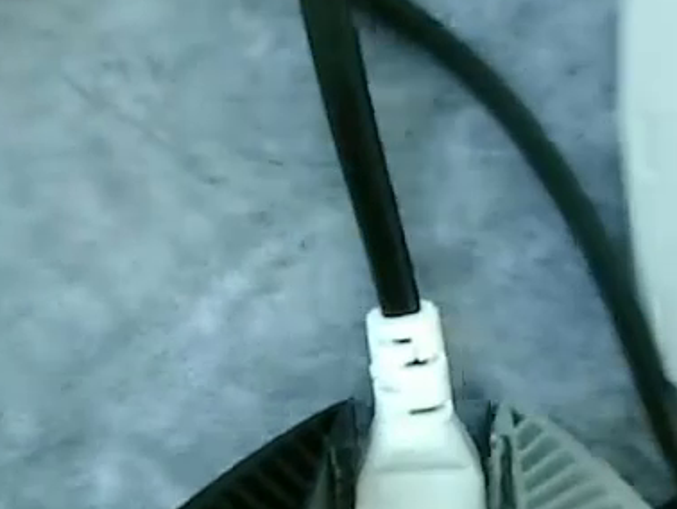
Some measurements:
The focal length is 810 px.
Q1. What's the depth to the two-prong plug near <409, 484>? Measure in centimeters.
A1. 12

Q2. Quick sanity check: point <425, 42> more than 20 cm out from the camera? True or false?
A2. False

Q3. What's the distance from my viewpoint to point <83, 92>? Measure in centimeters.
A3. 11

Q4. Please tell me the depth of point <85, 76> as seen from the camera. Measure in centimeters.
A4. 11

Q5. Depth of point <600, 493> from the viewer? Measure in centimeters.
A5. 10

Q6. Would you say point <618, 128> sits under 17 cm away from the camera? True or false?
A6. True

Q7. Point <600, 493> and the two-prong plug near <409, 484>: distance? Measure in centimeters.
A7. 3

